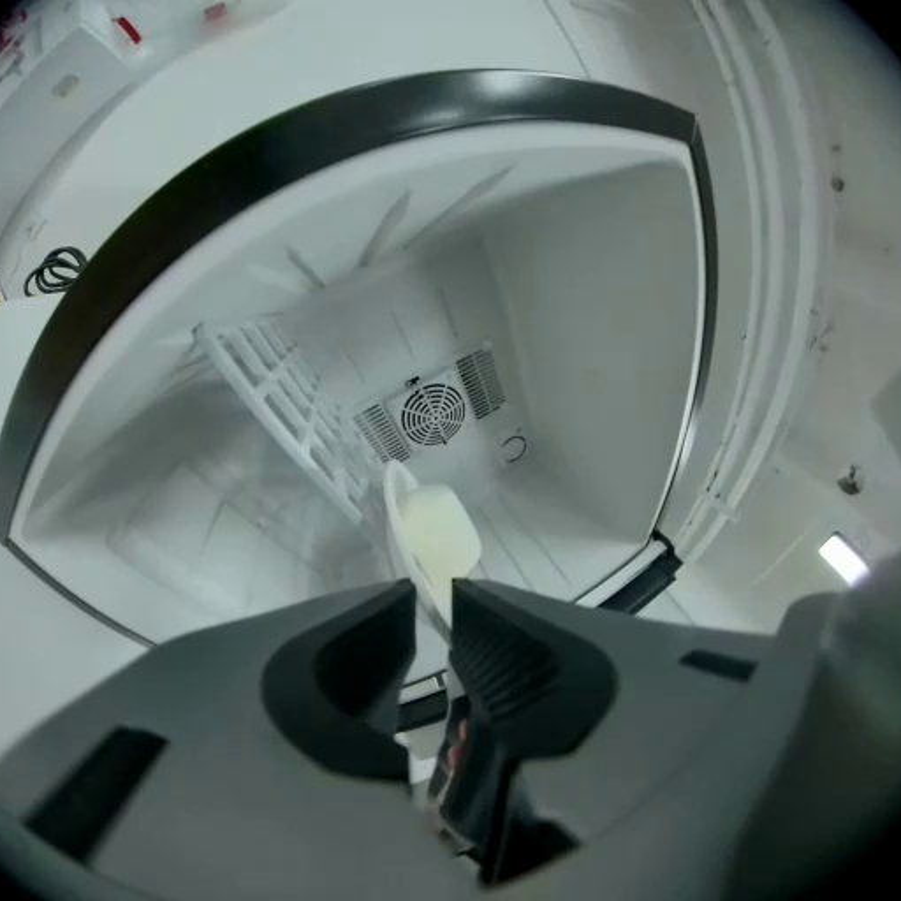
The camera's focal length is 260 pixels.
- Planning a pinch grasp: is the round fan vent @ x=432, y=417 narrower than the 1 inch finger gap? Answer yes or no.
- no
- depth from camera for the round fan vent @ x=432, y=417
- 0.313 meters
